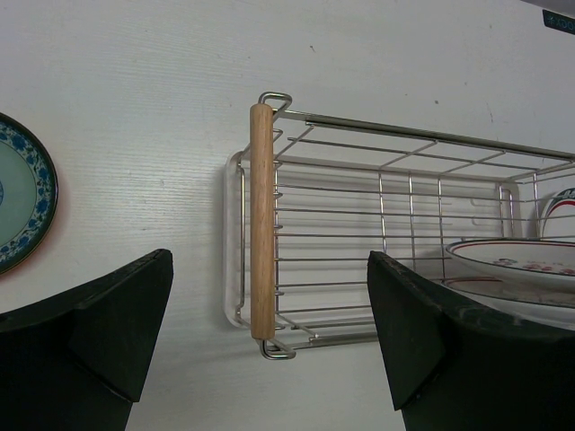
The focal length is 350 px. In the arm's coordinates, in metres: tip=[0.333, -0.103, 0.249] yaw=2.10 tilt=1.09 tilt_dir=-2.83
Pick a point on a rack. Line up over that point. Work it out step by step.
Rack: at (324, 190)
Where the gripper would land: (191, 270)
Gap right in the picture: about 0.152 m
Gap up in the picture: about 0.096 m
Picture right, in the arm's axes = (cos(yaw), sin(yaw)) = (cos(2.10), sin(2.10)) = (-0.505, 0.863)
Picture up, in the arm's axes = (-sin(yaw), cos(yaw)) = (-0.863, -0.505)
Move = gap right * picture right + gap up * picture up = 0.152 * (-0.505, 0.863) + 0.096 * (-0.863, -0.505) = (-0.160, 0.083) m
Target = tip + move = (0.333, -0.103) + (-0.160, 0.083) = (0.173, -0.020) m
Length of the move = sqrt((-0.160)^2 + 0.083^2) = 0.180 m
Lined up before the move (within 0.02 m)? 0.180 >= 0.02, so no
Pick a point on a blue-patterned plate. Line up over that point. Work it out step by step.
Blue-patterned plate: at (29, 181)
Where the gripper would land: (191, 270)
Gap right in the picture: about -0.147 m
Gap up in the picture: about 0.076 m
Picture right, in the arm's axes = (cos(yaw), sin(yaw)) = (cos(2.10), sin(2.10)) = (-0.505, 0.863)
Picture up, in the arm's axes = (-sin(yaw), cos(yaw)) = (-0.863, -0.505)
Move = gap right * picture right + gap up * picture up = -0.147 * (-0.505, 0.863) + 0.076 * (-0.863, -0.505) = (0.009, -0.165) m
Target = tip + move = (0.333, -0.103) + (0.009, -0.165) = (0.342, -0.268) m
Length of the move = sqrt(0.009^2 + (-0.165)^2) = 0.165 m
Lined up before the move (within 0.02 m)? 0.165 >= 0.02, so no
